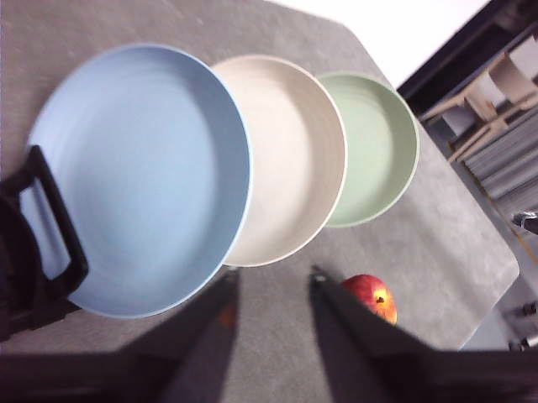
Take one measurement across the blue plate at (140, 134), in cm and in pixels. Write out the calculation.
Real size ~ 19.6 cm
Edge pixels: (116, 49), (179, 302)
Apparent size = sqrt((179 - 116)**2 + (302 - 49)**2) = 261 px
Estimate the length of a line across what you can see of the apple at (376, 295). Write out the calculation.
Real size ~ 6.1 cm
Edge pixels: (354, 276), (396, 313)
Apparent size = sqrt((396 - 354)**2 + (313 - 276)**2) = 56 px
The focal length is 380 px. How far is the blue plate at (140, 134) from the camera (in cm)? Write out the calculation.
Distance from the camera = focal length * real size / apparent size = 380 * 19.6 / 261 = 28.5 cm
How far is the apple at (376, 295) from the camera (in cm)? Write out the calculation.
Distance from the camera = focal length * real size / apparent size = 380 * 6.1 / 56 = 41.4 cm
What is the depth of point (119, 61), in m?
0.298
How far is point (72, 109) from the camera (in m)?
0.313
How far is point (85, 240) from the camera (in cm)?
30.4
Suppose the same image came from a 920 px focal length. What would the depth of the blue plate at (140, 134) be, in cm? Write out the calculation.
Distance from the camera = focal length * real size / apparent size = 920 * 19.6 / 261 = 69.1 cm
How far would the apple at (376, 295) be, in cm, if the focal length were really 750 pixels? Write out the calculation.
Distance from the camera = focal length * real size / apparent size = 750 * 6.1 / 56 = 81.7 cm
